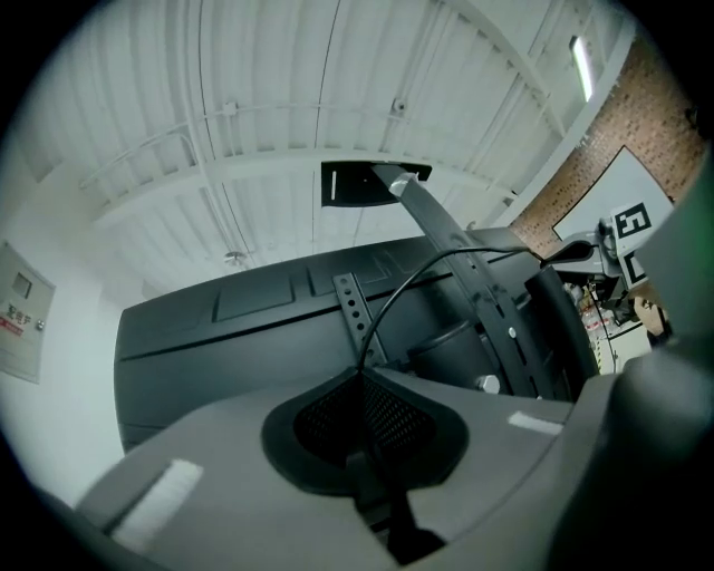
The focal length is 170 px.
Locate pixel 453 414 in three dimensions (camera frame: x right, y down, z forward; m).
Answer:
(0.035, 0.048, 0.049)

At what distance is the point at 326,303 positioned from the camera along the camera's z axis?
23.2 centimetres

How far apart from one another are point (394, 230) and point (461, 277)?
234.6 centimetres

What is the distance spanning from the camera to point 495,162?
1637 millimetres

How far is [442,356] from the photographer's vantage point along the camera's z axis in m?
0.090

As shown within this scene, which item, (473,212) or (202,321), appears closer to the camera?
(202,321)

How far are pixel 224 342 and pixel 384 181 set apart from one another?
13.49 inches

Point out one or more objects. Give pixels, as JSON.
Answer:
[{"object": "thin black cable", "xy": [394, 293]}]

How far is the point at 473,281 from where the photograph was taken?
0.561 feet

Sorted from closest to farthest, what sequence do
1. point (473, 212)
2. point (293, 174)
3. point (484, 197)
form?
point (293, 174) < point (484, 197) < point (473, 212)

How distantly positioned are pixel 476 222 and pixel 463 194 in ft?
4.067

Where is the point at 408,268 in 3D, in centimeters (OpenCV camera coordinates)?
(9.0, -3.1, 29.1)

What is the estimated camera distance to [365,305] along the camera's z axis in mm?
201

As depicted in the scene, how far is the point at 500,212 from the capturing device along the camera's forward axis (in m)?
2.743

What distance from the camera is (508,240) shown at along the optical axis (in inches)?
16.71

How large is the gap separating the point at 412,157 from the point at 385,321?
1.841 m

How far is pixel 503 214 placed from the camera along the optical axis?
2.661 metres

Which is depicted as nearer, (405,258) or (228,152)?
(405,258)
